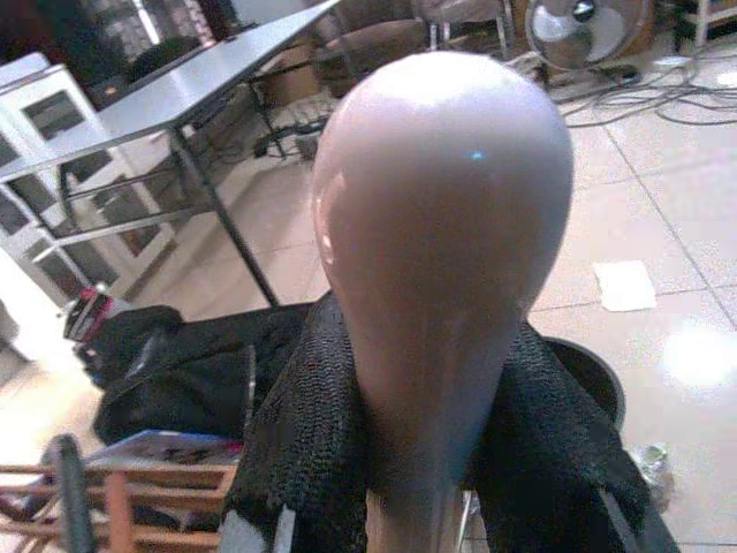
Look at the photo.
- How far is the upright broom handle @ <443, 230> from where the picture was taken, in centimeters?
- 6.0 centimeters
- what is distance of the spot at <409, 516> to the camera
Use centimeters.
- 7.8 centimeters
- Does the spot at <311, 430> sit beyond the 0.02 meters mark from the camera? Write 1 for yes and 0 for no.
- 1
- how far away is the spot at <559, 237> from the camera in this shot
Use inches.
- 2.7 inches
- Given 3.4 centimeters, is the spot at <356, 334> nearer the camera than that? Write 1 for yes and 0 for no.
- 0
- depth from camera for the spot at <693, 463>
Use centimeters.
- 75.8 centimeters
